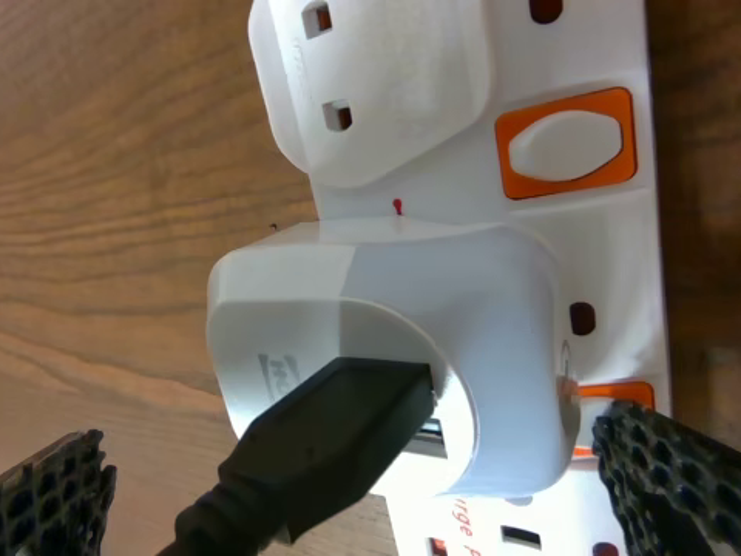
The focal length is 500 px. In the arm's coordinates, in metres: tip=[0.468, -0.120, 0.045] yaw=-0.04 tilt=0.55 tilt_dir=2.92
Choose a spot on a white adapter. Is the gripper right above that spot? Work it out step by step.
White adapter: at (462, 107)
Spot straight below the gripper: (435, 345)
Gap right in the picture ~ 0.013 m
Gap up in the picture ~ 0.063 m
Picture right, in the arm's axes = (cos(yaw), sin(yaw)) = (cos(-0.04), sin(-0.04)) = (0.999, -0.040)
Picture up, in the arm's axes = (-sin(yaw), cos(yaw)) = (0.040, 0.999)
Move = gap right * picture right + gap up * picture up = 0.013 * (0.999, -0.040) + 0.063 * (0.040, 0.999) = (0.016, 0.062) m
New position = tip + move = (0.468, -0.120) + (0.016, 0.062) = (0.484, -0.058) m
Distance to move = sqrt(0.016**2 + 0.062**2) = 0.064 m
Lined up (within 0.02 m)? 0.064 >= 0.02, so no
